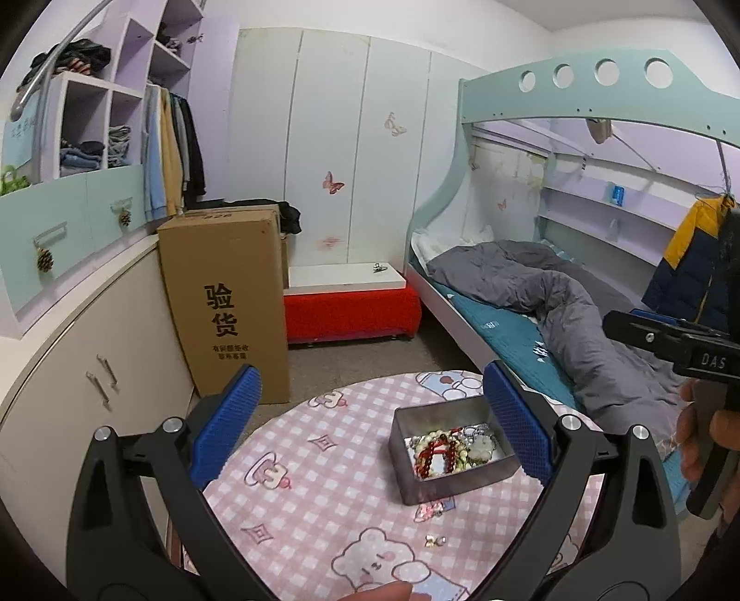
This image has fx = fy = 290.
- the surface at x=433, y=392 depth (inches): 15.4
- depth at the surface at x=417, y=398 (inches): 15.0
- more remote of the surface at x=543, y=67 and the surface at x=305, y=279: surface at x=305, y=279
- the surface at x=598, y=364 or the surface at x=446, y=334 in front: surface at x=598, y=364
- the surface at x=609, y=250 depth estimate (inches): 54.9
